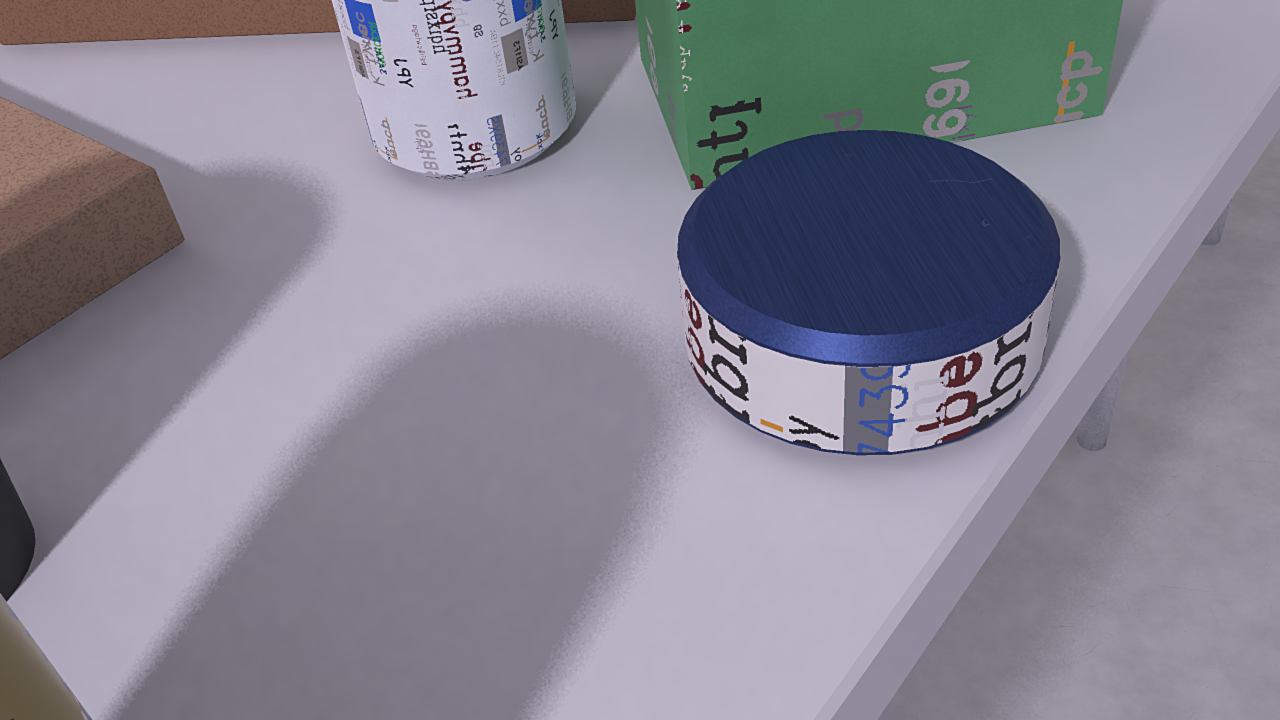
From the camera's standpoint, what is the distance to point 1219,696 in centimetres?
99.8

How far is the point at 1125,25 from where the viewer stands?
0.396 metres

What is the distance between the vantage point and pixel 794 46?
0.325 metres

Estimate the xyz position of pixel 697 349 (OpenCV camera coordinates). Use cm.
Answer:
(1.3, -0.2, 27.7)

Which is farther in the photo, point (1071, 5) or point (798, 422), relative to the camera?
point (1071, 5)

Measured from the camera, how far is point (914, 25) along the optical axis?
1.073ft

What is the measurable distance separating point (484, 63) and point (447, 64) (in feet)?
0.033

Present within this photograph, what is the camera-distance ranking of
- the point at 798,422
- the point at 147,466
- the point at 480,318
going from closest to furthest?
the point at 798,422, the point at 147,466, the point at 480,318

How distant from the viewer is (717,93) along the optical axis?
1.082 feet

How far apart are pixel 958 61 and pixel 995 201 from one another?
0.079 meters

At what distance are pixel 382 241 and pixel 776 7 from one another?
0.126 meters

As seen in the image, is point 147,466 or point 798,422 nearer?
point 798,422

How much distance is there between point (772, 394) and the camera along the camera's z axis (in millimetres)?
260

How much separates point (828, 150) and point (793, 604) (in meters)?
0.114

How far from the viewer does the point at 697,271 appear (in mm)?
268

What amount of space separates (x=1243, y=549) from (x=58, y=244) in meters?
1.068

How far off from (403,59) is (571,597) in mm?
164

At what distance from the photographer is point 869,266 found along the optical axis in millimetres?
261

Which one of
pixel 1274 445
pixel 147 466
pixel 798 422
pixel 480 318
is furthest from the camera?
pixel 1274 445

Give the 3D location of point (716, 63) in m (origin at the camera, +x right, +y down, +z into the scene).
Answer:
(0.020, -0.079, 0.324)

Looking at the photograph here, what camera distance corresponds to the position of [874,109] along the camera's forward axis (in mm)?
342

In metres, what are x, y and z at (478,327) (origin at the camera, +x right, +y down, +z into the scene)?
(-0.042, -0.008, 0.313)

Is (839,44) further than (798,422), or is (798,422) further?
(839,44)
